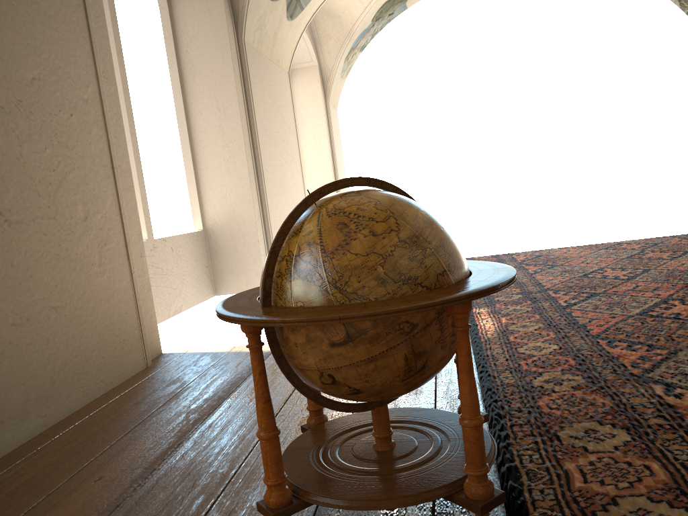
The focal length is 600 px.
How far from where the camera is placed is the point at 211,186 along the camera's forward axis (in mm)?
9915

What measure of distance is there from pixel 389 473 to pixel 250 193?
7881 mm

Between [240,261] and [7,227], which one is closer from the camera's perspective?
[7,227]

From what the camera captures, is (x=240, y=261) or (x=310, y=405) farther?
(x=240, y=261)

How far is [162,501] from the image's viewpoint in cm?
294

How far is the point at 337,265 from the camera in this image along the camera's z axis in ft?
7.13

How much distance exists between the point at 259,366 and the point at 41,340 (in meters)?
2.78

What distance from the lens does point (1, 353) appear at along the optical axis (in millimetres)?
3930

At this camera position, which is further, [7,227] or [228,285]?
[228,285]

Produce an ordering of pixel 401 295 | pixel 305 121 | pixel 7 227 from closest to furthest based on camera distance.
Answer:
pixel 401 295, pixel 7 227, pixel 305 121

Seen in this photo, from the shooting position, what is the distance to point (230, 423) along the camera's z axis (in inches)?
154

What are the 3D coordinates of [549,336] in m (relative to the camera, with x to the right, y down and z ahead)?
(1.69, 0.55, 4.90)

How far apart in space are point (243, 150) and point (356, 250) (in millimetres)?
7972

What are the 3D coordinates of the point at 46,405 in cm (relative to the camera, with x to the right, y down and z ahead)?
(-215, 98, 430)

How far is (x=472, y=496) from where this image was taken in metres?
2.19

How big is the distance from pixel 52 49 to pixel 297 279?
3.84 metres

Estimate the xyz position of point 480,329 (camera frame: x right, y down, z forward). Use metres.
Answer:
(1.24, 0.54, 5.42)

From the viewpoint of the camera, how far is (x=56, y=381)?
4.43 meters

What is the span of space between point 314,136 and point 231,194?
8.03m

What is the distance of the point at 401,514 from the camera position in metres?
2.53

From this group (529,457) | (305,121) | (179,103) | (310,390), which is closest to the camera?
(310,390)

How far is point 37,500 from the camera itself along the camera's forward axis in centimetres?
313

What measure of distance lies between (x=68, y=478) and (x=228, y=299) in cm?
166
